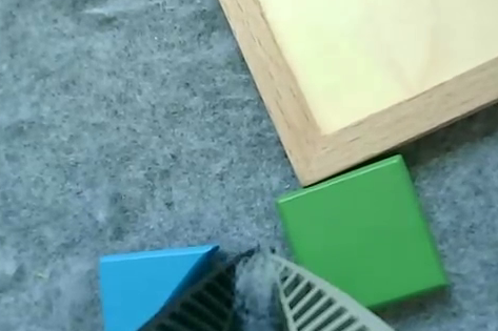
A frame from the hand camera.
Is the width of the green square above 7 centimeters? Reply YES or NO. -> NO.
